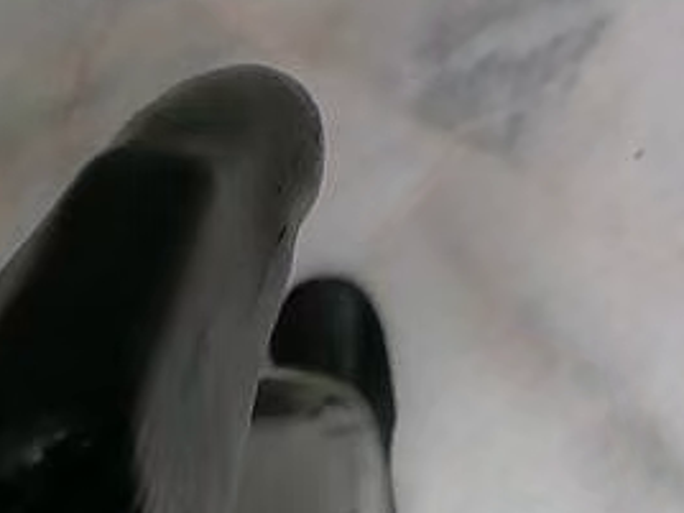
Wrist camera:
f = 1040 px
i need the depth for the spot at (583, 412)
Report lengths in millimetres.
About 665 millimetres.
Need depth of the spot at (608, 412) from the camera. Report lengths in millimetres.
Roughly 664 millimetres.
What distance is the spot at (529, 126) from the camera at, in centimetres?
The spot at (529, 126) sits about 65.2 centimetres away.
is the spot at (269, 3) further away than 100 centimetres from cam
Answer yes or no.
No
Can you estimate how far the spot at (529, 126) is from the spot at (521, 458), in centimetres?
Approximately 21.0 centimetres.
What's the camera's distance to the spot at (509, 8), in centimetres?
The spot at (509, 8) sits about 64.3 centimetres away.
